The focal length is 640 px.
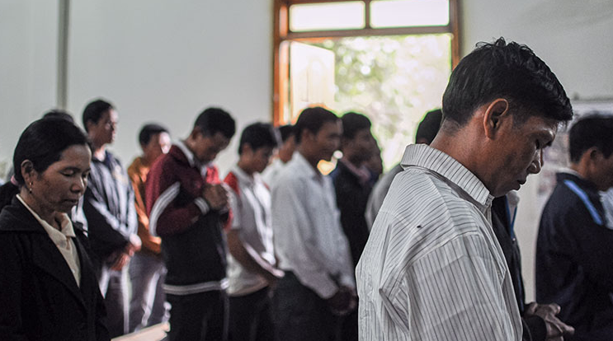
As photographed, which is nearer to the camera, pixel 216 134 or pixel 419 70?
pixel 216 134

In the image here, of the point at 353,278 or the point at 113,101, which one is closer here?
the point at 353,278

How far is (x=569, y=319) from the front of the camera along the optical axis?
2.20m

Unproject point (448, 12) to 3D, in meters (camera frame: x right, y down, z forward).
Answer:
(1.20, -1.33, 5.41)

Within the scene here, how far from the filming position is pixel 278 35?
5.66 m

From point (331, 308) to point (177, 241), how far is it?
782 mm

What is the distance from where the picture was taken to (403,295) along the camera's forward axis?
922mm

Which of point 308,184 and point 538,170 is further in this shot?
point 308,184

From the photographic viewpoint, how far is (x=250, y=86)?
5675 millimetres

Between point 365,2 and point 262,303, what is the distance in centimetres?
310

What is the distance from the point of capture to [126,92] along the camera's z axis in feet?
19.7

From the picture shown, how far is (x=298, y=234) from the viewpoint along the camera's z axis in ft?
9.96

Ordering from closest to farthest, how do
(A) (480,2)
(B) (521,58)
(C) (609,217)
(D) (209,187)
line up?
(B) (521,58) → (C) (609,217) → (D) (209,187) → (A) (480,2)

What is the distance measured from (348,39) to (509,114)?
480 cm

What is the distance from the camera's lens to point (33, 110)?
19.7ft

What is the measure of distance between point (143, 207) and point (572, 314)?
3.05m

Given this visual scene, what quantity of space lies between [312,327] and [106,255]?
1.17m

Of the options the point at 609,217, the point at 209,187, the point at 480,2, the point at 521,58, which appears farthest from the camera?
the point at 480,2

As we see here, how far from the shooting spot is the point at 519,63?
1009 millimetres

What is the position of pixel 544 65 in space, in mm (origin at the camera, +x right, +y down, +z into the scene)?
(387, -171, 1041)

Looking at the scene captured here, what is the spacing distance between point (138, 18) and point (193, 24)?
0.57m

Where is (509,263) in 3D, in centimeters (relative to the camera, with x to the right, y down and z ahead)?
(48, 22, 151)

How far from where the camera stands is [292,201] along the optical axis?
3.07 m
